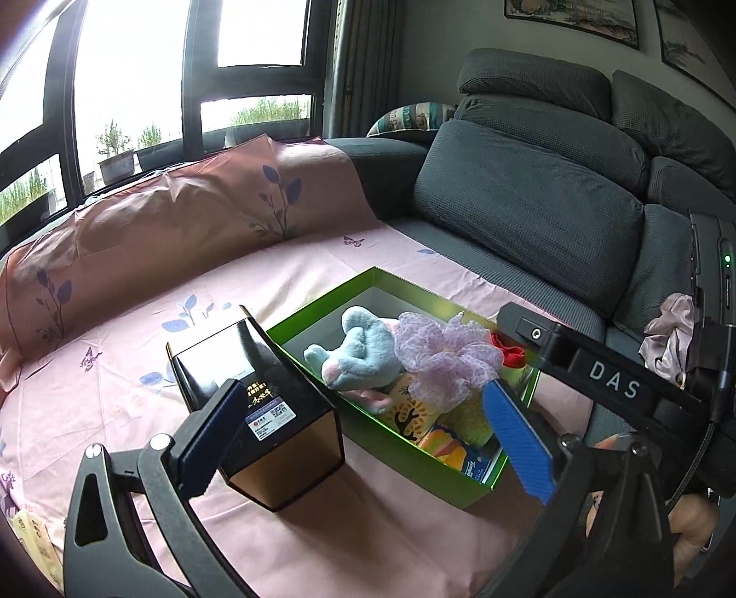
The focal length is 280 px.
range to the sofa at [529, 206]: 594 mm.
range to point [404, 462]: 220 mm.
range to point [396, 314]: 425 mm.
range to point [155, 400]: 272 mm.
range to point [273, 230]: 597 mm.
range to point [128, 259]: 402 mm.
